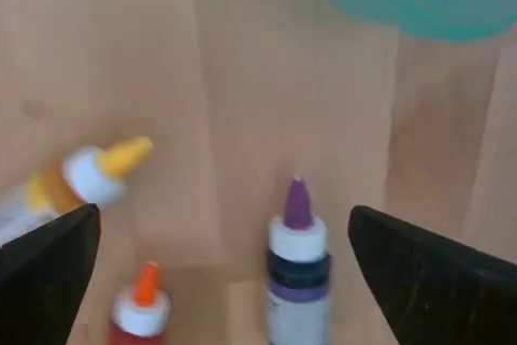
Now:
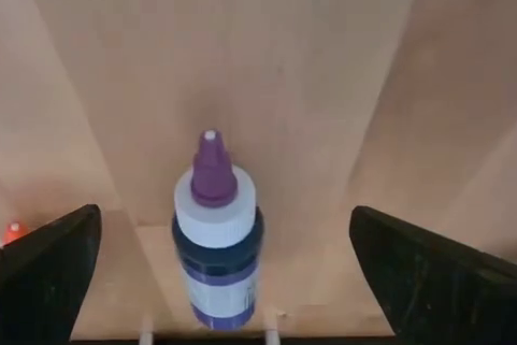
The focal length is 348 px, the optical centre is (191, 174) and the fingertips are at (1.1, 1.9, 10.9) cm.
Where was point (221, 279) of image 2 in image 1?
[301, 295]
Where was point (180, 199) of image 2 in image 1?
[274, 225]
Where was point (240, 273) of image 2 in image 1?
[315, 291]
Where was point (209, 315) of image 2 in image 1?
out of view
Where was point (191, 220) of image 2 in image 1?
[283, 235]
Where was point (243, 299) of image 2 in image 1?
[317, 331]
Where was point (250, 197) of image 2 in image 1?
[322, 230]
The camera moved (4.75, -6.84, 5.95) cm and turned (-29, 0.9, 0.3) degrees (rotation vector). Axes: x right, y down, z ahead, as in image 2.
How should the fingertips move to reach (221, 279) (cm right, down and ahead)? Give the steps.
In image 1: (301, 295)
Lens distortion: small
With the camera's turn undone = (301, 295) rotated by (29, -0.9, -0.3) degrees = (291, 113)
Disparity in y = 113 − 279 = -166 px
Pixels from centre = 113 − 174 = -61 px
Depth = (focal length × move down − pixels from centre × move ahead) / disparity = (348 × (-6.84) − (-61) × 5.95) / (-166) = (-2380.32 − (-362.95)) / (-166) = -2017.37 / (-166) = 12.2 cm
Right of the camera = (x − centre x) × depth / focal length = (221 − 191) × 12.2 / 348 = 1.1 cm
Down from the camera = (y − centre y) × depth / focal length = (279 − 174) × 12.2 / 348 = 3.7 cm
Offset = (right, down, depth) − fingertips = (1.1, 3.7, 12.2) − (1.1, 1.9, 10.9) = (0.0, 1.8, 1.3) cm
Between the fingers? no
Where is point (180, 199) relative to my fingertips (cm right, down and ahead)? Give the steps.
In image 1: (274, 225)
Lens distortion: small
With the camera's turn undone = (274, 225) rotated by (29, -0.9, -0.3) degrees = (273, 42)
Disparity in y = 42 − 199 = -157 px
Pixels from centre = 42 − 174 = -132 px
Depth = (focal length × move down − pixels from centre × move ahead) / disparity = (348 × (-6.84) − (-132) × 5.95) / (-157) = (-2380.32 − (-785.4)) / (-157) = -1594.92 / (-157) = 10.2 cm
Right of the camera = (x − centre x) × depth / focal length = (180 − 191) × 10.2 / 348 = -0.3 cm
Down from the camera = (y − centre y) × depth / focal length = (199 − 174) × 10.2 / 348 = 0.7 cm
Offset = (right, down, depth) − fingertips = (-0.3, 0.7, 10.2) − (1.1, 1.9, 10.9) = (-1.4, -1.2, -0.7) cm
Between the fingers? maybe
